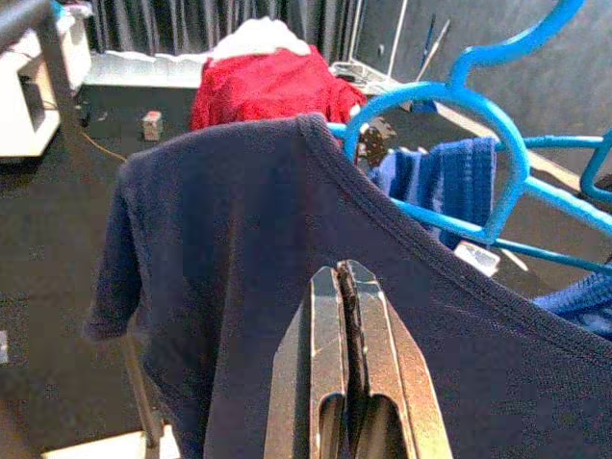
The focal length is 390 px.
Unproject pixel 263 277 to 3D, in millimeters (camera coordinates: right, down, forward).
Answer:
(-24, 27, 223)

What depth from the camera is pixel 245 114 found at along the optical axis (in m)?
1.22

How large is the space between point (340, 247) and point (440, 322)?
0.192ft

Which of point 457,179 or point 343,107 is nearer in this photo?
point 457,179

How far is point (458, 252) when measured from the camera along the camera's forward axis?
180mm

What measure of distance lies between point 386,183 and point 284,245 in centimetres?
7.4

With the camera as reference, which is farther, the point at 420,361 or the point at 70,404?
the point at 70,404

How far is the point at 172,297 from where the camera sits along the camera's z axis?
27.0cm

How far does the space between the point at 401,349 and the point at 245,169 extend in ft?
0.49

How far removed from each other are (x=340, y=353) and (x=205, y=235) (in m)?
0.18

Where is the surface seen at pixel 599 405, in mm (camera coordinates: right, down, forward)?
(128, 77, 169)

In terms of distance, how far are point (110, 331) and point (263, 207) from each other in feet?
0.66

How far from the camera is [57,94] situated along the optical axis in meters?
0.38

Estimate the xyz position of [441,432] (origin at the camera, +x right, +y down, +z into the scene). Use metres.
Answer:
(0.022, 0.033, 0.063)

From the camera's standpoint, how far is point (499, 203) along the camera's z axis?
6.43 inches

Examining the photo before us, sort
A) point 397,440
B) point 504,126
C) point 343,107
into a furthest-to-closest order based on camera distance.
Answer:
point 343,107 > point 504,126 > point 397,440

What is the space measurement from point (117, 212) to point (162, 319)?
0.08 m

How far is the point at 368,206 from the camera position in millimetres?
180

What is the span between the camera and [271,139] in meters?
0.19

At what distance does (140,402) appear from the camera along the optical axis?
0.69 meters

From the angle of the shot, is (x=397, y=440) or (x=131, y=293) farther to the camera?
(x=131, y=293)

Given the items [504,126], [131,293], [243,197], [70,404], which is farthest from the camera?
[70,404]

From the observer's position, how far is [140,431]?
84.3cm
